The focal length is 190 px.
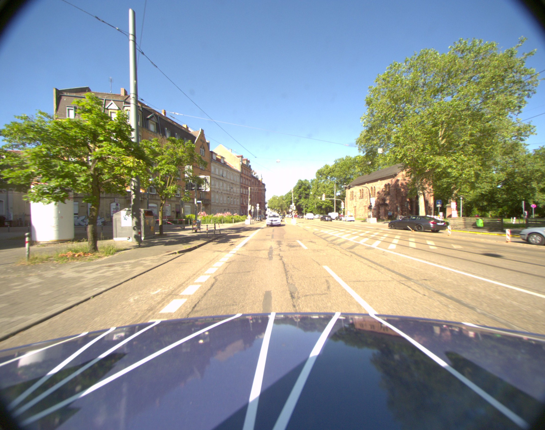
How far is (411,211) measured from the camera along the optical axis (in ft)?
129

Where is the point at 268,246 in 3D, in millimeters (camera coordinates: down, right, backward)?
(1527, -279, -9975)

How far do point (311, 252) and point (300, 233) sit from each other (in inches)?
328

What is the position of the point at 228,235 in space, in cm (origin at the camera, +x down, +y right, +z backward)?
(152, -381, -1604)

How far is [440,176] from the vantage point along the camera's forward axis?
25531mm

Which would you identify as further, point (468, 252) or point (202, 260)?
point (468, 252)

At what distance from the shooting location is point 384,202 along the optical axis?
38.6 meters

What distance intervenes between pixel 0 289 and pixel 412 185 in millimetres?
37769

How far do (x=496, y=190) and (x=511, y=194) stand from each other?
10.7ft

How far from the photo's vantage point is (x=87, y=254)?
6966 mm

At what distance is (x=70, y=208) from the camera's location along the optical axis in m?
9.64

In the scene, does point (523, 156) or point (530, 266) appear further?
point (523, 156)

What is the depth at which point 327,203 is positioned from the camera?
7308 cm

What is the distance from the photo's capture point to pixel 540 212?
48.9 metres

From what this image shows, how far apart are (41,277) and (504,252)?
17.1m

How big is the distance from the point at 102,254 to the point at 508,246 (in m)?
20.2

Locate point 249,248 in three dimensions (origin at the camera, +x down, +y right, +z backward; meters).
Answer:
(1.60, -1.26, -9.88)

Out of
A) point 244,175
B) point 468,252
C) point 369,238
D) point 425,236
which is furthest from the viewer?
point 244,175

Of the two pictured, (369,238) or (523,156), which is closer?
(369,238)

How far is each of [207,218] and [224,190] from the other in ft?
69.2

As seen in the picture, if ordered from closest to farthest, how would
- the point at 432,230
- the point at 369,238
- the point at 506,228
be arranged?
the point at 369,238, the point at 432,230, the point at 506,228

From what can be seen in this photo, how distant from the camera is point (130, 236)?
9803mm

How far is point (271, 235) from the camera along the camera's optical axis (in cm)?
1515
